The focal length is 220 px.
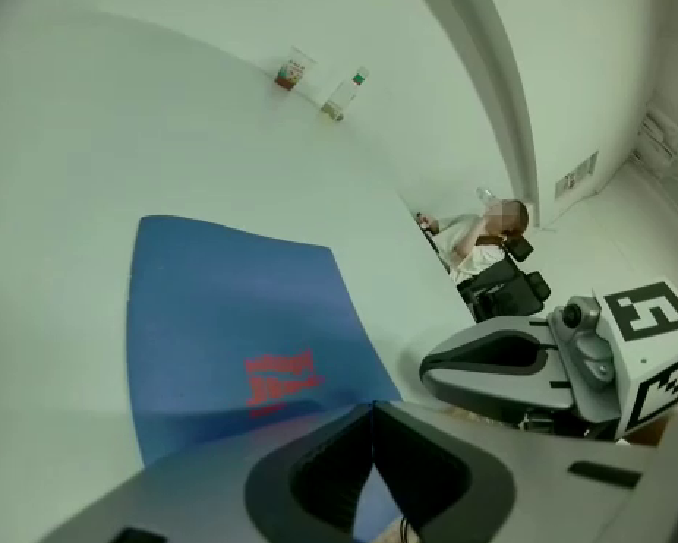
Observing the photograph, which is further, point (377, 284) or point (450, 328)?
point (450, 328)

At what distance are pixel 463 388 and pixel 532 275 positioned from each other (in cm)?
282.6

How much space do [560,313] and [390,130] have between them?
1071mm

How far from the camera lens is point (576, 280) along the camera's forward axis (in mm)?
1727

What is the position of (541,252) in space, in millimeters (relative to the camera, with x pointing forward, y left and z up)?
(2072, -2436, 295)

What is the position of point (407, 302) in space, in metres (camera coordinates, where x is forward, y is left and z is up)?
(0.268, -0.086, -0.038)

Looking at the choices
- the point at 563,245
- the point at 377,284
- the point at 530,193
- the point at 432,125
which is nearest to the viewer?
the point at 377,284

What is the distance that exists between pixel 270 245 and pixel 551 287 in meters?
3.082

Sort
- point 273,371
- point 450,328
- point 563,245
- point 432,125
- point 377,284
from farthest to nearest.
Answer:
point 563,245 > point 432,125 > point 450,328 > point 377,284 > point 273,371

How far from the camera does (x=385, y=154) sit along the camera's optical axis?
1.041 m

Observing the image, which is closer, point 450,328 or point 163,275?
point 163,275

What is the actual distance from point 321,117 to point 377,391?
0.728 meters

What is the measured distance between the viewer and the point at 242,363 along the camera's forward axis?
107 millimetres

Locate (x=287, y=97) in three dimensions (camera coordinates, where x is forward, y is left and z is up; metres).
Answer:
(0.540, 0.152, 0.482)

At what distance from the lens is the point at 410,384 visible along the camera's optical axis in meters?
0.181

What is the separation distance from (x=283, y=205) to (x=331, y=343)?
0.477 feet

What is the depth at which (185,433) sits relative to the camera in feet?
0.257

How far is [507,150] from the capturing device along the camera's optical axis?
116.5 cm

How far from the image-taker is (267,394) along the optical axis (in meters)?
0.104

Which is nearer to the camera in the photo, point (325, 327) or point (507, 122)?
point (325, 327)

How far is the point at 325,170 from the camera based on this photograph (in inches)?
13.87

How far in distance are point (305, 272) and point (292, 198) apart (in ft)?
0.342

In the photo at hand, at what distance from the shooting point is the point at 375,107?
83.0 centimetres
